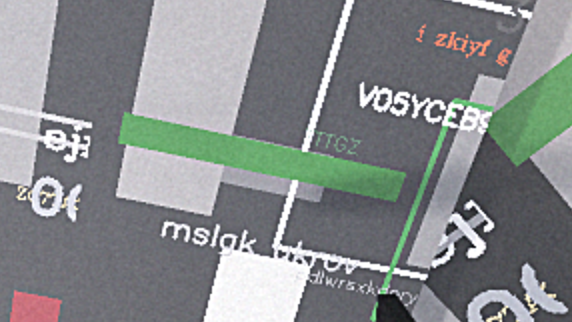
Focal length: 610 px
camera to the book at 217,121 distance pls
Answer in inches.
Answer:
Around 7.8 in.
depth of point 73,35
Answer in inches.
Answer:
Around 7.2 in.
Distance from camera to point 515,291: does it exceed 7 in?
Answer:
Yes.
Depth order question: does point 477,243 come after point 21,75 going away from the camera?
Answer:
Yes.
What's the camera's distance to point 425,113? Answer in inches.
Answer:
Around 8.1 in.
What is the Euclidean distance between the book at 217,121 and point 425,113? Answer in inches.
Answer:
Around 2.7 in.
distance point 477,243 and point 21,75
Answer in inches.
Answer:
Around 6.8 in.
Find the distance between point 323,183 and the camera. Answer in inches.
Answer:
Around 8.3 in.
